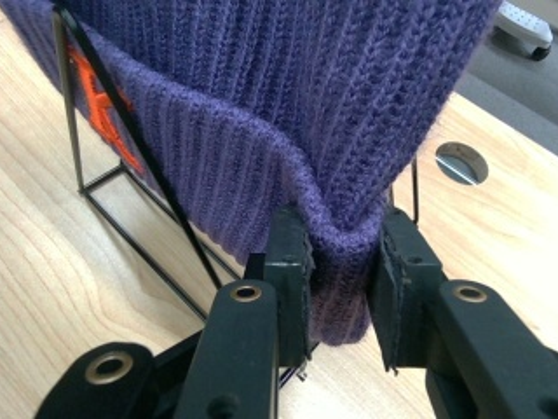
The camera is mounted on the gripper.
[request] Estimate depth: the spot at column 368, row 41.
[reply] 7.0 centimeters or so.
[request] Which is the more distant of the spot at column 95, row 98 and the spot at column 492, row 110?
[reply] the spot at column 492, row 110
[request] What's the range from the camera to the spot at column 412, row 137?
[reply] Its depth is about 7.3 centimeters.
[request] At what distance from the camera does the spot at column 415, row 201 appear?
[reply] The depth is 29.5 centimeters.
